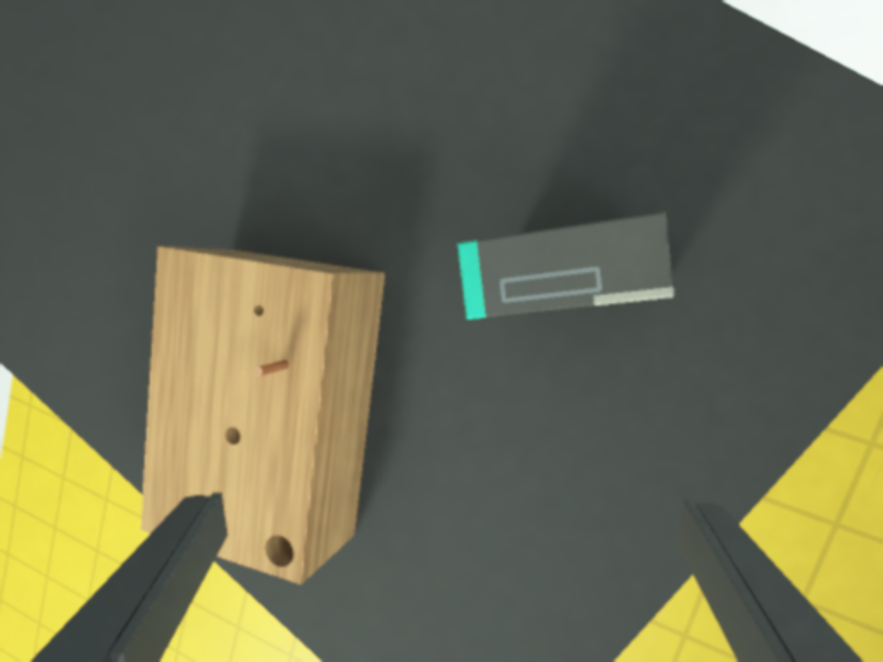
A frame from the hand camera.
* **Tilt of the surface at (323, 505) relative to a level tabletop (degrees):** 90°
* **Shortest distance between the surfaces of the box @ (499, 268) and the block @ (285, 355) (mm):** 76 millimeters
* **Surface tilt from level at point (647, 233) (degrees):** 0°
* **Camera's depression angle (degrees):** 71°
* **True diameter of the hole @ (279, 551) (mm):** 18 millimeters
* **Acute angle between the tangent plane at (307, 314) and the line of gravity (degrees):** 90°
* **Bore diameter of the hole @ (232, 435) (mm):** 10 millimeters
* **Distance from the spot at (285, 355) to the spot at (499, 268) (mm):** 134 millimeters
